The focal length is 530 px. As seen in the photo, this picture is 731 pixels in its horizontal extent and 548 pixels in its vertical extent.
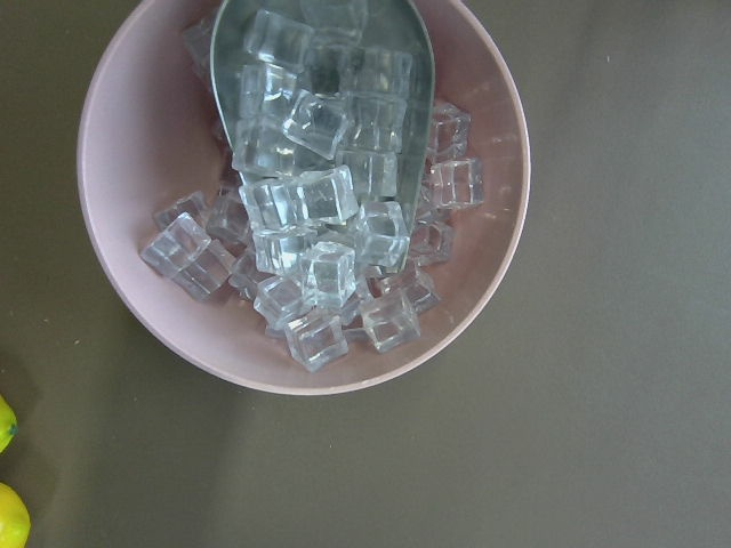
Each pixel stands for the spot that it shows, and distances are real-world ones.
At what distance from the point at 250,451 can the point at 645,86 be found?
342 mm

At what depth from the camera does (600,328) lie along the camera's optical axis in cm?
34.2

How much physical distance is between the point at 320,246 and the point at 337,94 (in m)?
0.07

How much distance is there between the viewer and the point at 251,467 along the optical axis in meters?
0.35

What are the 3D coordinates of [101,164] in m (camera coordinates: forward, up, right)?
(0.244, 0.050, -0.123)

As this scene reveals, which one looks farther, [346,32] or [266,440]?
[266,440]

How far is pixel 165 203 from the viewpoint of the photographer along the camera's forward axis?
0.949ft

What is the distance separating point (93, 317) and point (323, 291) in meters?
0.18

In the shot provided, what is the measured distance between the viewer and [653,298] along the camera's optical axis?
0.34 m

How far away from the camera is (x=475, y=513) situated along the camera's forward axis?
358 millimetres

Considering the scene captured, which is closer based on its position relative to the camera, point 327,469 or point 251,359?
point 251,359

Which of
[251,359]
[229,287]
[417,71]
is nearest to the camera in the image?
[417,71]

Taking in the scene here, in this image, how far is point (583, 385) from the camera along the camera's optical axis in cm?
34.7

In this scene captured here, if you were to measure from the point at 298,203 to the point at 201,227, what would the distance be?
0.208 ft

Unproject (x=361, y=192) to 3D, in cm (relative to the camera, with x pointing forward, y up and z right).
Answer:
(24.5, 3.7, -0.3)

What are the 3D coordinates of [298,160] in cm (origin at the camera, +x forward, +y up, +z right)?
(24.5, 5.2, -3.2)

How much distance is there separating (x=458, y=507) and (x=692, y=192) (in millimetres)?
255

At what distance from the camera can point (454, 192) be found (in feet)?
0.91

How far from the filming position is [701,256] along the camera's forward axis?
1.101 ft

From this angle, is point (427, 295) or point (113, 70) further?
point (427, 295)

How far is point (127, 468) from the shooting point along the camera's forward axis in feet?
1.16

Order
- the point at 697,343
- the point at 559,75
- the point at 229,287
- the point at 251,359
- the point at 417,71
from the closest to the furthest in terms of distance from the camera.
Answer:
the point at 417,71 → the point at 251,359 → the point at 229,287 → the point at 559,75 → the point at 697,343

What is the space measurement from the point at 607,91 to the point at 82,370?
0.38 m
